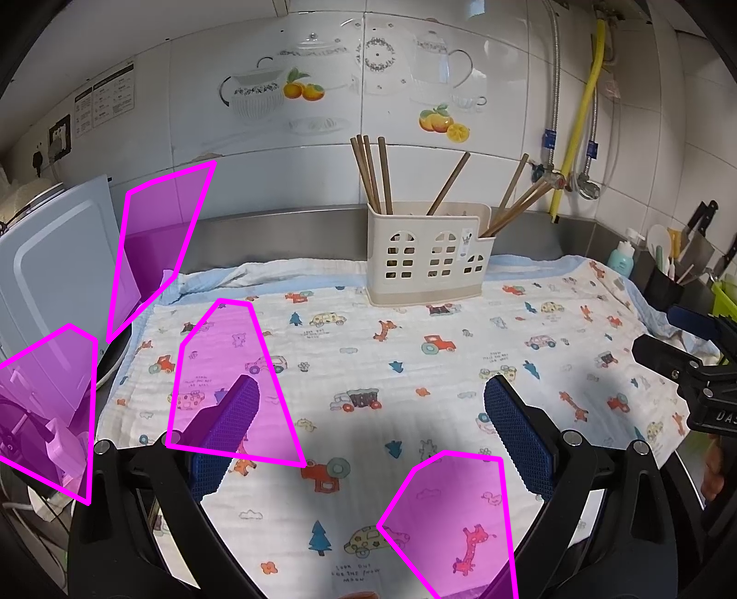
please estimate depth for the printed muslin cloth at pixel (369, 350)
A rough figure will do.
~347 millimeters

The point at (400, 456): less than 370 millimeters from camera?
yes

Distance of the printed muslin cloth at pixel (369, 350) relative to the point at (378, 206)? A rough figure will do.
~195 millimeters

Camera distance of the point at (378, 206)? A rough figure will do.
~380 millimeters

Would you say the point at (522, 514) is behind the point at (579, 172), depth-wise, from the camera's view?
no

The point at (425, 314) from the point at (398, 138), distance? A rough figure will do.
~297 millimeters

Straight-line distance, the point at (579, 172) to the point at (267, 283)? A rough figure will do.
~717 millimeters

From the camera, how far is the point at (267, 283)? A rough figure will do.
~458 millimeters

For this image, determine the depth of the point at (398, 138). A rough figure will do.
~427 millimeters

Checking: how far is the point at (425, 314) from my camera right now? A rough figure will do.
~409 millimeters

